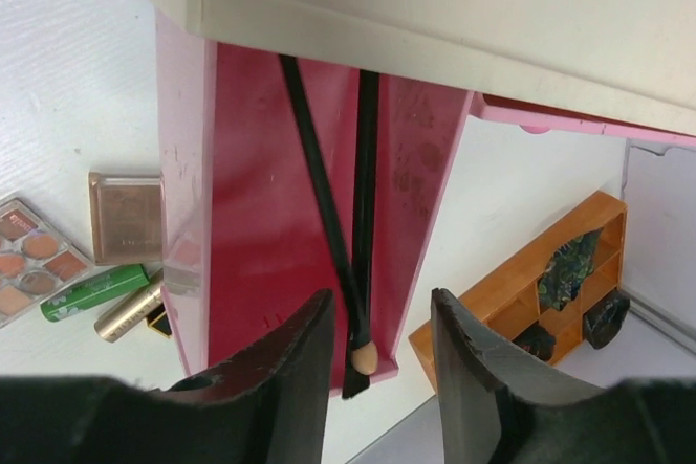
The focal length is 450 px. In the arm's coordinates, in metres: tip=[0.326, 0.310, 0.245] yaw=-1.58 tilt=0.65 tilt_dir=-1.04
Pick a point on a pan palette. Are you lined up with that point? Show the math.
Pan palette: pixel (14, 260)
Going straight down, the gripper lands at: (365, 280)
Offset right in the image ≈ -0.135 m
Offset up in the image ≈ -0.071 m (measured in the arm's xy plane; from this camera angle, the point appears above the landing spot)
Image right, in the arm's axes = (cos(yaw), sin(yaw)) = (cos(-1.58), sin(-1.58)) = (-0.009, -1.000)
Image up, in the arm's axes = (-sin(yaw), cos(yaw)) = (1.000, -0.009)
Move = offset right × image right + offset up × image up = -0.135 × (-0.009, -1.000) + (-0.071) × (1.000, -0.009) = (-0.070, 0.136) m
Target = tip + move = (0.326, 0.310) + (-0.070, 0.136) = (0.256, 0.446) m
Length of the move = √((-0.070)² + 0.136²) = 0.153 m
Lined up (within 0.02 m)? 0.153 ≥ 0.02, so no
